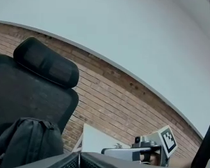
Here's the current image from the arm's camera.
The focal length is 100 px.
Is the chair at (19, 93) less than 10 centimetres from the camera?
No.

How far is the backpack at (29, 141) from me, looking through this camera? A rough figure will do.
Approx. 21 centimetres.

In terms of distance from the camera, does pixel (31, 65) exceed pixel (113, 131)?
No.

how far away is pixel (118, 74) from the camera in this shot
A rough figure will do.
Approx. 109 centimetres.

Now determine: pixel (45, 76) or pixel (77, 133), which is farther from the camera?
Pixel (77, 133).

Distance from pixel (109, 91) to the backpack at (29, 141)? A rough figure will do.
Approx. 89 centimetres.

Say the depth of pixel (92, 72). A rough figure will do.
Approx. 103 centimetres.

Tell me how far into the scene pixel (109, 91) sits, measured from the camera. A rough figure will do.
Approx. 104 centimetres.

